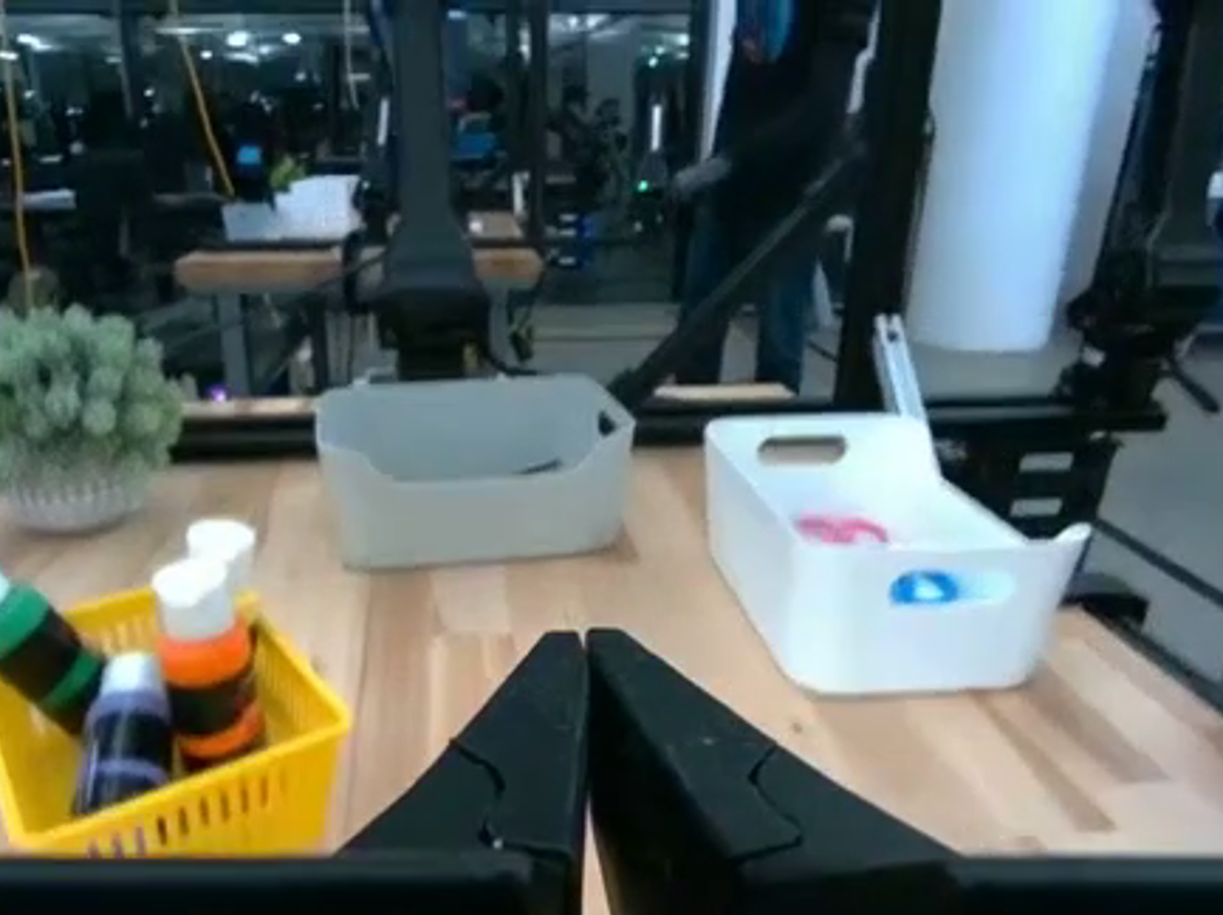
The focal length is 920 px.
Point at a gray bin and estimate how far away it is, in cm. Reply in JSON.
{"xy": [484, 436], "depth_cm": 66.9}
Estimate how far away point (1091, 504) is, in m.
0.807
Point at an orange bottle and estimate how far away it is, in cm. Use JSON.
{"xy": [207, 639], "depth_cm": 33.2}
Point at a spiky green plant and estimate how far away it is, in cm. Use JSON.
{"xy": [63, 399], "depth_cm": 55.1}
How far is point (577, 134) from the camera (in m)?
3.062
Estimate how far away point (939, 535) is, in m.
0.534
